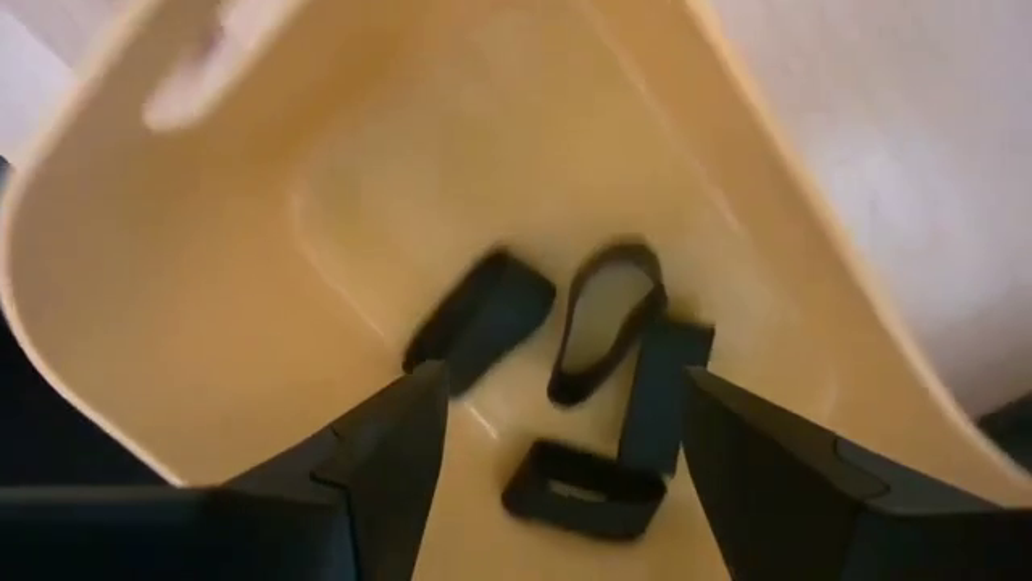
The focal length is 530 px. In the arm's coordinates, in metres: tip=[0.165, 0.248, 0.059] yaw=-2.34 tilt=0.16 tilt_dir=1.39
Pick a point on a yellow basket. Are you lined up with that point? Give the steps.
Yellow basket: pixel (162, 323)
Spot straight below the gripper: (580, 267)
Error right in the picture ≈ -0.097 m
Error up in the picture ≈ 0.004 m
Picture right, in the arm's axes = (cos(yaw), sin(yaw)) = (cos(-2.34), sin(-2.34)) = (-0.696, -0.718)
Picture up, in the arm's axes = (-sin(yaw), cos(yaw)) = (0.718, -0.696)
Move = error right × picture right + error up × picture up = -0.097 × (-0.696, -0.718) + 0.004 × (0.718, -0.696) = (0.070, 0.067) m
Target = tip + move = (0.165, 0.248) + (0.070, 0.067) = (0.235, 0.315) m
Length of the move = √(0.070² + 0.067²) = 0.097 m
Lined up (within 0.02 m)? 0.097 ≥ 0.02, so no
